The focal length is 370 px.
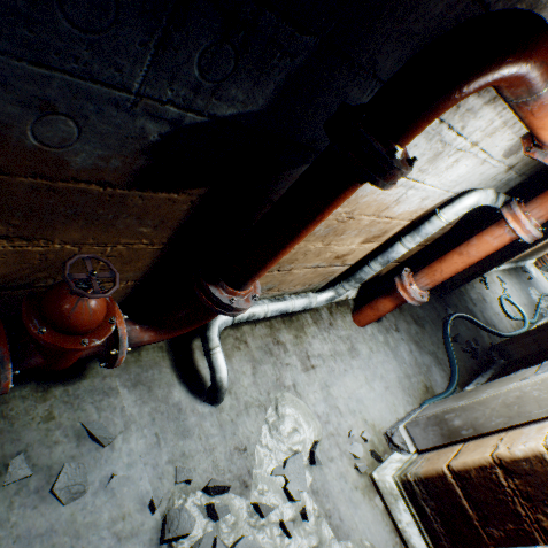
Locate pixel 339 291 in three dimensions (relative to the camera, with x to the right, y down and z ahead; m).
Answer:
(0.60, 0.17, 3.42)

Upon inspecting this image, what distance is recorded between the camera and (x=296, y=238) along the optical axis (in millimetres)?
1719

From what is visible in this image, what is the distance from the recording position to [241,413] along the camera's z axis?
2.51 metres

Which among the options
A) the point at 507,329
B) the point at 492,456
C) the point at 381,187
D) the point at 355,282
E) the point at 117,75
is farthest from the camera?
the point at 507,329

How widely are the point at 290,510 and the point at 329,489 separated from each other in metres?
0.44

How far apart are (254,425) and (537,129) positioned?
7.82 feet

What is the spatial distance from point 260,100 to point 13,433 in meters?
1.83

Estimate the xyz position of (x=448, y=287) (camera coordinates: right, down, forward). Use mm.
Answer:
(3035, 264, 6479)

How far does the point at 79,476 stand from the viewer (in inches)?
66.3

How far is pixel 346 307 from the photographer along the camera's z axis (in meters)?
4.10

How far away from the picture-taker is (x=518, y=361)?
5476 mm

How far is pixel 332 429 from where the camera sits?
116 inches

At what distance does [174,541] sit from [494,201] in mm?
3165

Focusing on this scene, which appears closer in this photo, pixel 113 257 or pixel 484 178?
pixel 113 257

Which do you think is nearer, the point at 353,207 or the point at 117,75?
the point at 117,75

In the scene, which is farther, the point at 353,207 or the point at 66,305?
the point at 353,207

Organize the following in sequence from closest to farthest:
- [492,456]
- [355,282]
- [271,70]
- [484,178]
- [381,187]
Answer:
[271,70] → [381,187] → [492,456] → [484,178] → [355,282]

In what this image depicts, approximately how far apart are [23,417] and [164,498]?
837 mm

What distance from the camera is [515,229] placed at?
9.71 ft

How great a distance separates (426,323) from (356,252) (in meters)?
2.71

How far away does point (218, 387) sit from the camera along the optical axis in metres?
2.31

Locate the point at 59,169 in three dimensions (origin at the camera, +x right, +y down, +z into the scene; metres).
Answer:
(-0.62, -0.30, 1.06)

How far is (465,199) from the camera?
2.72m
